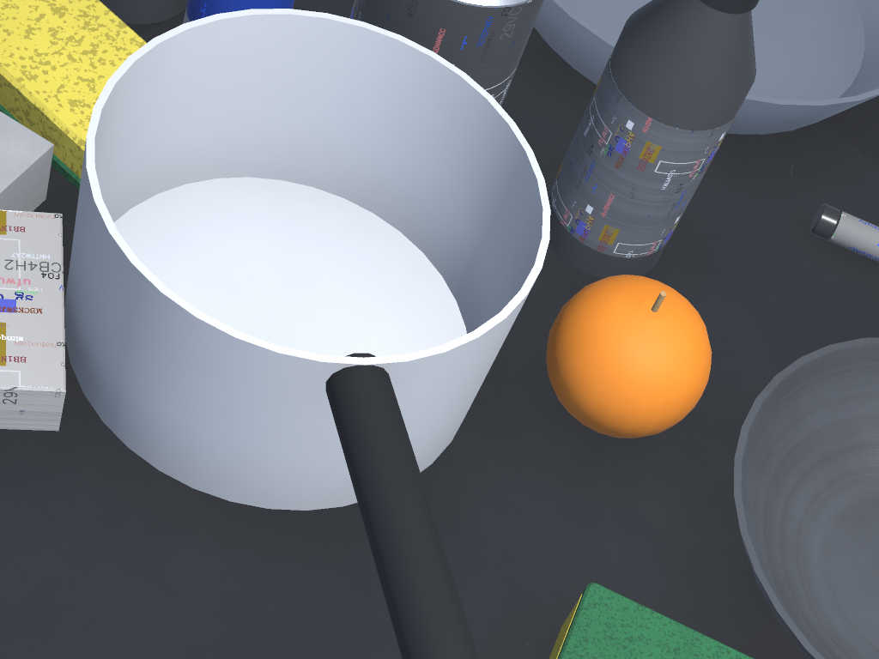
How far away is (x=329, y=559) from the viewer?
69.7cm

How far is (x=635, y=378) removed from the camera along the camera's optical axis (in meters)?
0.724

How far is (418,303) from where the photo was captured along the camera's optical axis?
2.554 feet

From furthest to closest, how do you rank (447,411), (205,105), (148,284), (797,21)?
(797,21)
(205,105)
(447,411)
(148,284)

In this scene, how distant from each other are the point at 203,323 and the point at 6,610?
0.122 metres

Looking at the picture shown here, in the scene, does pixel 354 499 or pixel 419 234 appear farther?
pixel 419 234

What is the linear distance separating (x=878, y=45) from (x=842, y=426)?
255 mm

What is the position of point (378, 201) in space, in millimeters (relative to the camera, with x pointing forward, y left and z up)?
(797, 26, 54)

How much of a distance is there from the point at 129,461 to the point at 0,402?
5.2 centimetres

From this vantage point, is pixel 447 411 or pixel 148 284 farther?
pixel 447 411

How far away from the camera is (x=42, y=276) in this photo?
27.91 inches

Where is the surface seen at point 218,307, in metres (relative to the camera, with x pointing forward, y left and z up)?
(0.750, 0.087, 0.009)

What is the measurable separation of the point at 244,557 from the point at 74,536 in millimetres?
61

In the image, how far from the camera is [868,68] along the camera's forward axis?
37.07 inches

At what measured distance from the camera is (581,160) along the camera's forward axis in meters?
0.788

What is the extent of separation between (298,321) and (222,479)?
0.090 meters

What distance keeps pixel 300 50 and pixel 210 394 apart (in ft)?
0.530

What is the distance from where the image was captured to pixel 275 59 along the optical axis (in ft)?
2.451

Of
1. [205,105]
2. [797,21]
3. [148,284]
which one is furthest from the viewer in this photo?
[797,21]

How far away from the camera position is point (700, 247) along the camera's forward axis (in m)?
0.847

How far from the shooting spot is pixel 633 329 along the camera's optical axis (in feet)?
2.381

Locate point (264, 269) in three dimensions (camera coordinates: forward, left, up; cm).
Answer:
(76.8, 7.1, 2.4)

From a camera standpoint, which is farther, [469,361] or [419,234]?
[419,234]
